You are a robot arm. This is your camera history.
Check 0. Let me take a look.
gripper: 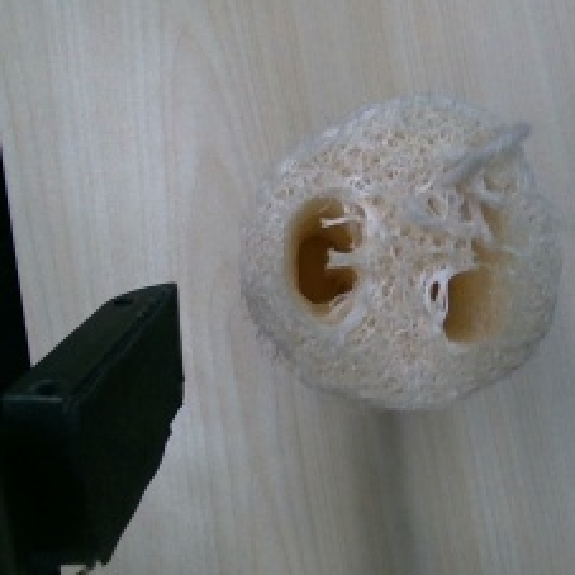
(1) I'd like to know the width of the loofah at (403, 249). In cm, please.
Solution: About 6.1 centimetres, judging by the image.
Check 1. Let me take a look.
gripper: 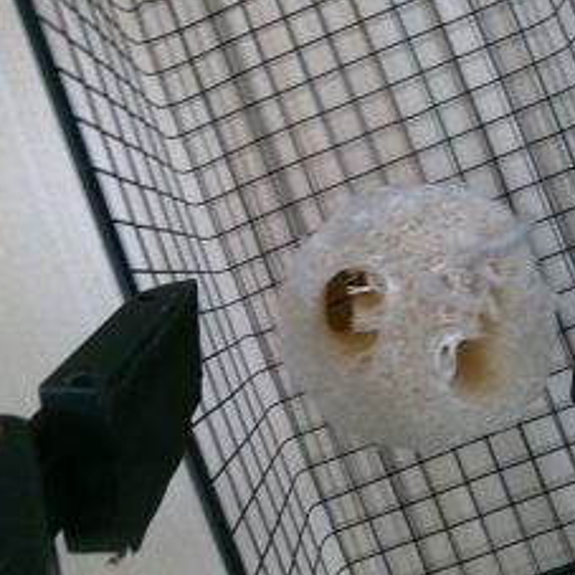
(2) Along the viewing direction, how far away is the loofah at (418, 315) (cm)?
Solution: About 11.9 centimetres.
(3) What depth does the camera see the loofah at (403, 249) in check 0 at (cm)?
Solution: The loofah at (403, 249) in check 0 sits about 10.7 centimetres away.
